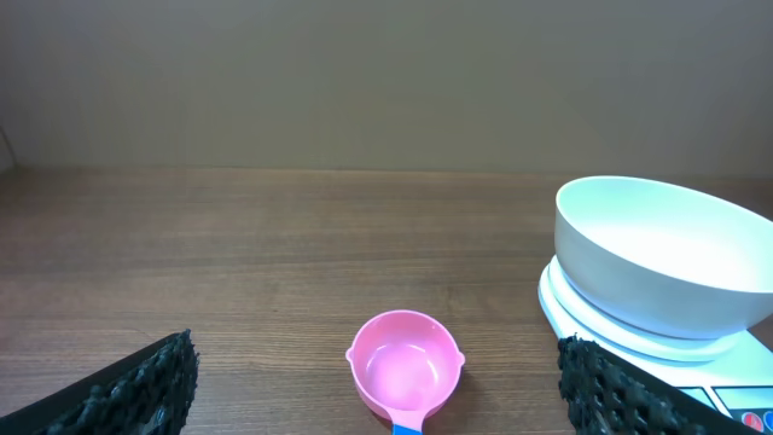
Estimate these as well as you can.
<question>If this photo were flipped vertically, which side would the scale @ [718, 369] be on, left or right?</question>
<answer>right</answer>
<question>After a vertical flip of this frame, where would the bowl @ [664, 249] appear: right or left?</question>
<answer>right</answer>
